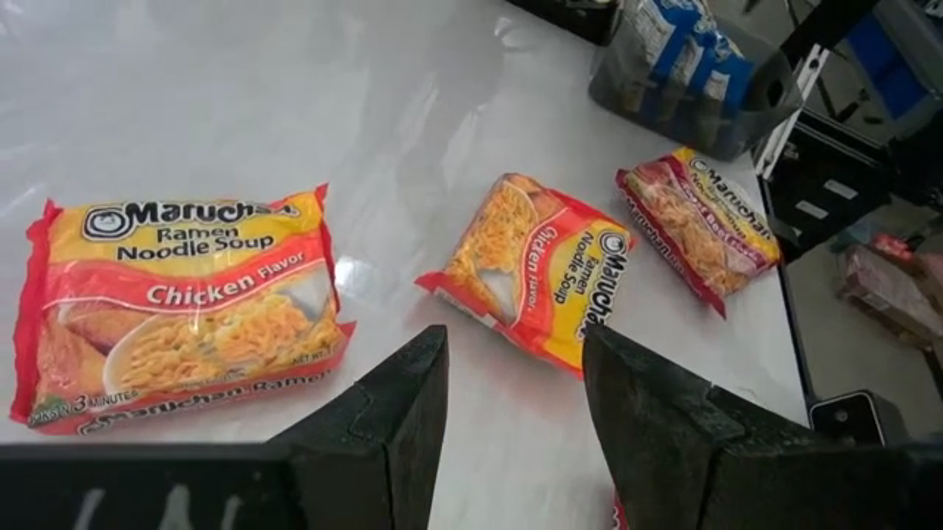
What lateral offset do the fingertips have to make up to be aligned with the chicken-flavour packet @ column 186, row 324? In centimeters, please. Left by 14.0 centimeters.
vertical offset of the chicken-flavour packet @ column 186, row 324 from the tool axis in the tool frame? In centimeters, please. Down by 4.0 centimeters.
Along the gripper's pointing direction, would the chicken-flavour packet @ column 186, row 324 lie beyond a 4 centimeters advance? Yes.
